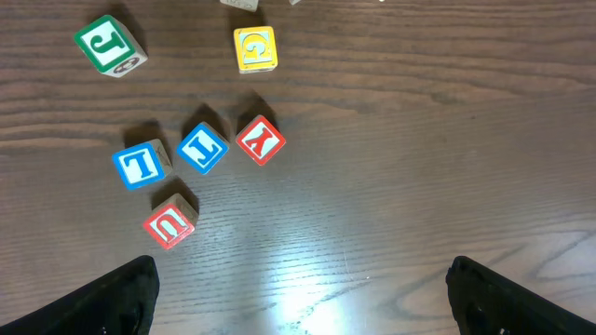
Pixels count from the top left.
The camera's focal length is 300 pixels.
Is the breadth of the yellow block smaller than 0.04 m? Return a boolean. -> true
